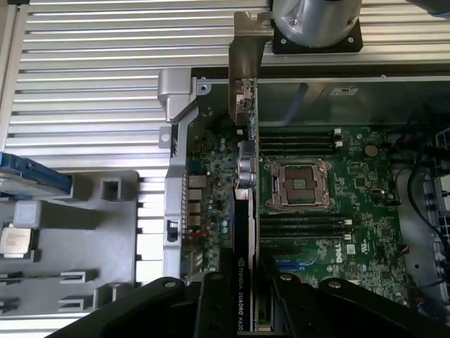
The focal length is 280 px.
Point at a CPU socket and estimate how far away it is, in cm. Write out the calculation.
Position in the image: (299, 179)
Opposite edges: (272, 185), (326, 183)
Size in pixels = sqrt((326 - 272)^2 + (185 - 183)^2) = 54 px
Real size ≈ 8.0 cm
Distance = focal length * real size / size in pixels = 280 * 8.0 / 54 = 41.5 cm
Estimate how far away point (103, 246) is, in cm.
41.5
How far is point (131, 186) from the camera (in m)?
0.430
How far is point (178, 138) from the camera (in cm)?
29.1
